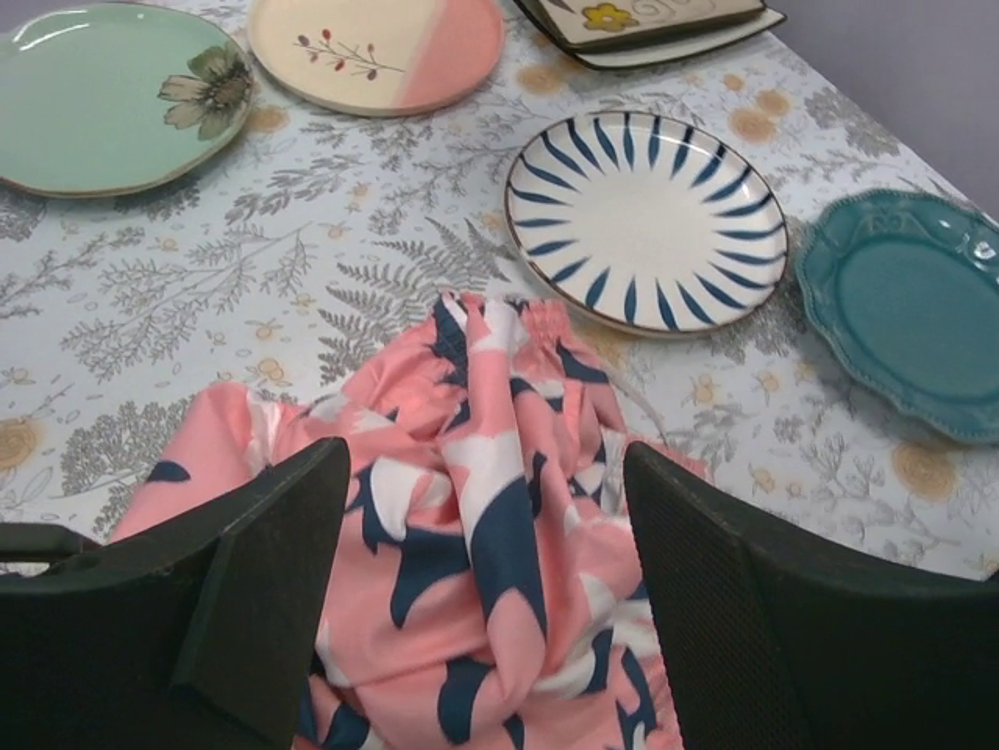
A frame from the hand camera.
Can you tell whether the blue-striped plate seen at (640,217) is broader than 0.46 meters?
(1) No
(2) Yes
1

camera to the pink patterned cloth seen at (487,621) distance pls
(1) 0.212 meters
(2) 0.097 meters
1

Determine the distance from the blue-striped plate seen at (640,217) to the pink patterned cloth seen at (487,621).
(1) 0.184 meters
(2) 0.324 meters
2

